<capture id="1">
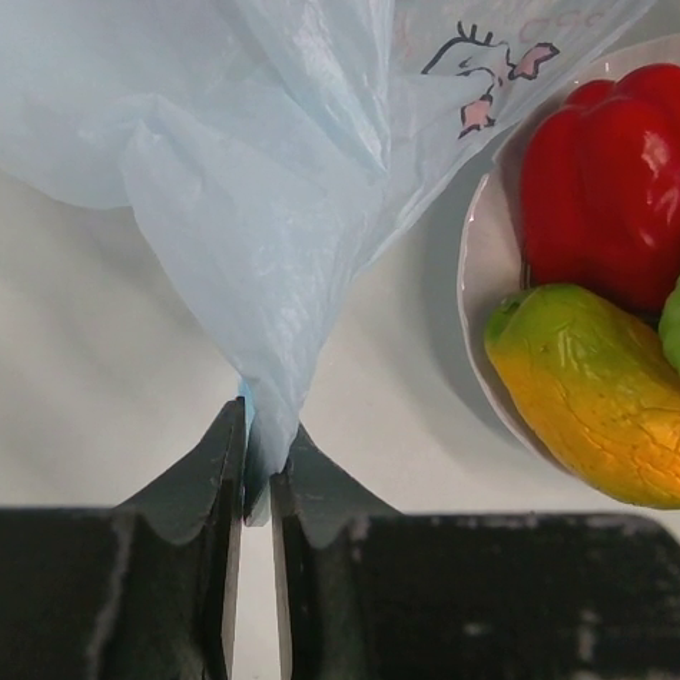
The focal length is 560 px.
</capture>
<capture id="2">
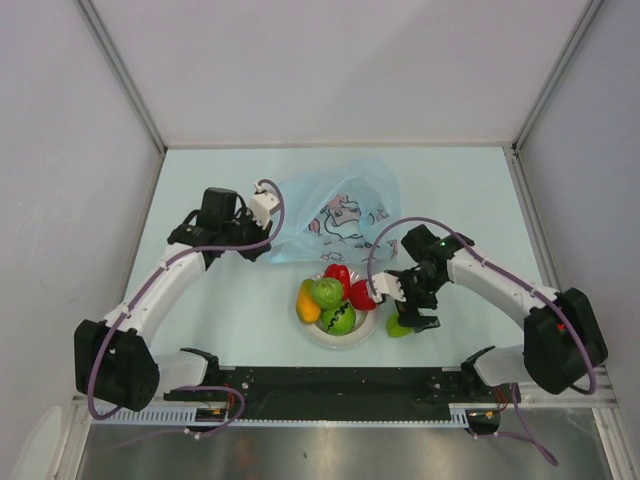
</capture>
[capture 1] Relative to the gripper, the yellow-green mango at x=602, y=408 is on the right.
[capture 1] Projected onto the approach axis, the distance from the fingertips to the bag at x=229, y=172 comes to 48 mm.
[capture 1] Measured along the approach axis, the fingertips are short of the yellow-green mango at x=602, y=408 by 28 mm.
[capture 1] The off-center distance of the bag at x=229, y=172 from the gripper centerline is 7 mm left.
